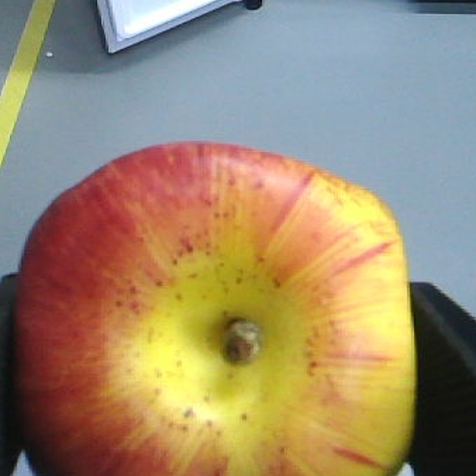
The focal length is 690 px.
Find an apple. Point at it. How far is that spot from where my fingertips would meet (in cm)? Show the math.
Where the fingertips would meet: at (222, 329), depth ≈ 12.0 cm
Apple: at (216, 340), depth ≈ 10.6 cm
Ahead = object depth - fingertip depth = 10.6 - 12.0 = -1.4 cm
Right of the fingertips ≈ -0.1 cm
Down from the fingertips ≈ -0.2 cm
Distance = sqrt(ahead^2 + right^2 + down^2) = sqrt((-1.4)^2 + (-0.1)^2 + (-0.2)^2) = 1.4 cm
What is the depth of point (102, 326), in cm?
9.7
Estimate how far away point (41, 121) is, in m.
1.48
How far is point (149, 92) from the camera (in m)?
1.52
